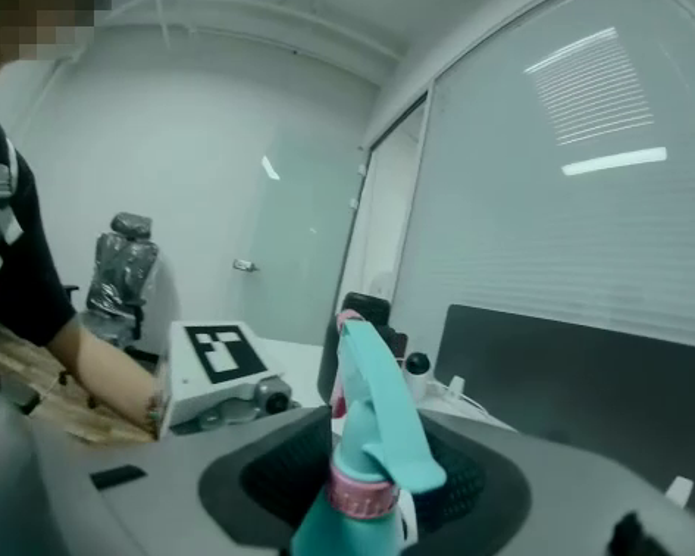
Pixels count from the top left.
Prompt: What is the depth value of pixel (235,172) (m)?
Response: 1.715 m

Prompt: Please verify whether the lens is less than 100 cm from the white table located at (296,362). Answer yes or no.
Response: Yes

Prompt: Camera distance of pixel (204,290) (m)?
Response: 1.677 m

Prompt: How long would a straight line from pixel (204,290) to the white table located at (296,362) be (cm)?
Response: 152.0 cm

